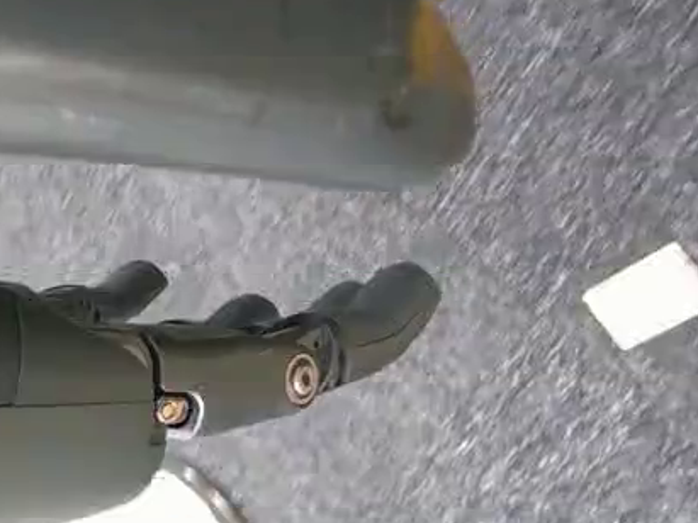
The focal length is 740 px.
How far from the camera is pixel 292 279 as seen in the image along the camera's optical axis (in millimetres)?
793

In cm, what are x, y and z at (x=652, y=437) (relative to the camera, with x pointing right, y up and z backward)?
(23.6, -13.8, -63.2)

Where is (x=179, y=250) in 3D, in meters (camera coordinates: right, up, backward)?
(-0.208, 0.014, -0.878)

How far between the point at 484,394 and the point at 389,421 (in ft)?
0.378

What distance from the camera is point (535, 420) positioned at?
0.684m

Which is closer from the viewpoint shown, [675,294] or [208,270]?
[675,294]

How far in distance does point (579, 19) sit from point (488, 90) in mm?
87

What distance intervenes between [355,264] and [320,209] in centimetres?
6.5

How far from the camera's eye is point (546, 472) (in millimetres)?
694

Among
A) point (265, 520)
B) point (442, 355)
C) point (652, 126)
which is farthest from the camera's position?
point (265, 520)

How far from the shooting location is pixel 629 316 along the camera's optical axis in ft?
2.010

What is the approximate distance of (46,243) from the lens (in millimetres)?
1038

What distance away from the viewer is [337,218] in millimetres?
739

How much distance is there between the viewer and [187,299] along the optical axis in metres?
0.896

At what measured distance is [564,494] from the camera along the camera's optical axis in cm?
68.9

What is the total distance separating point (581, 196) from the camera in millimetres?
606

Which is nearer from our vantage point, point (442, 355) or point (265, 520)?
point (442, 355)

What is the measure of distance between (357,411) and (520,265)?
252 mm

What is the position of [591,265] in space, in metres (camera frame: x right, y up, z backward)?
(0.188, -0.002, -0.617)

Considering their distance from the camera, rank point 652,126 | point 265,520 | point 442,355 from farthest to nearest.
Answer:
point 265,520 → point 442,355 → point 652,126

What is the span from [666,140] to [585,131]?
0.184ft

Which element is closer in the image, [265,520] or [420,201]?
[420,201]

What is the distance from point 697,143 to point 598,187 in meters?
0.073
